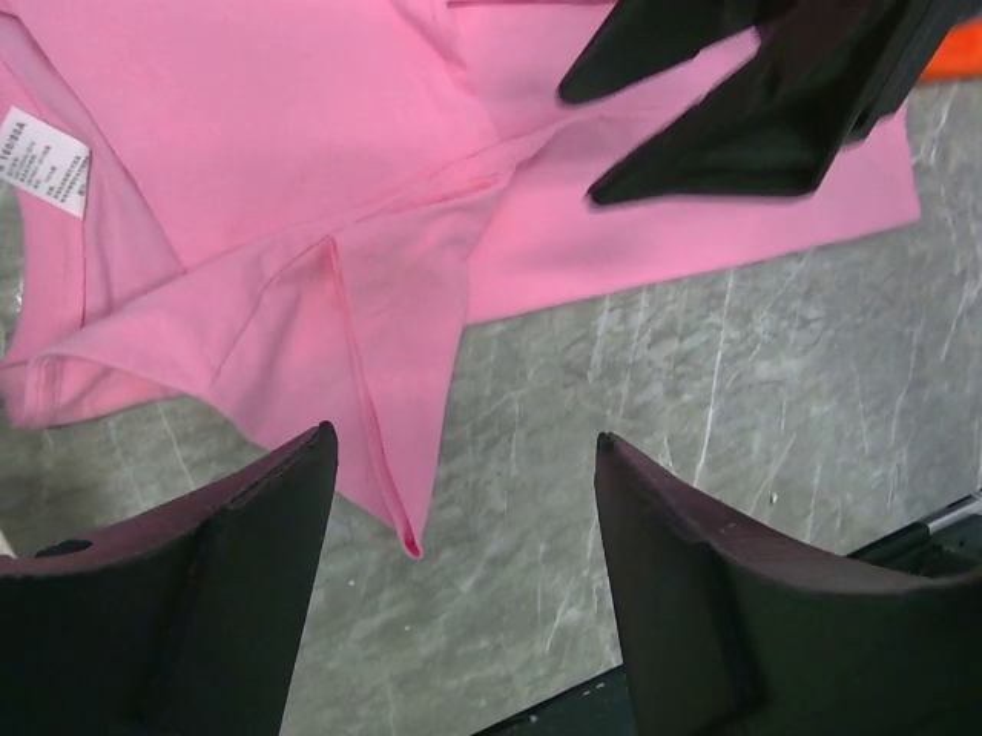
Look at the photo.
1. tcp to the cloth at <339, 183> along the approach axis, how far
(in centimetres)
The cloth at <339, 183>: 19.6 centimetres.
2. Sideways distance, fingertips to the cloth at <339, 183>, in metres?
My estimate is 0.075 metres left.
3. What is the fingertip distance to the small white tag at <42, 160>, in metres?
0.248 metres, roughly.
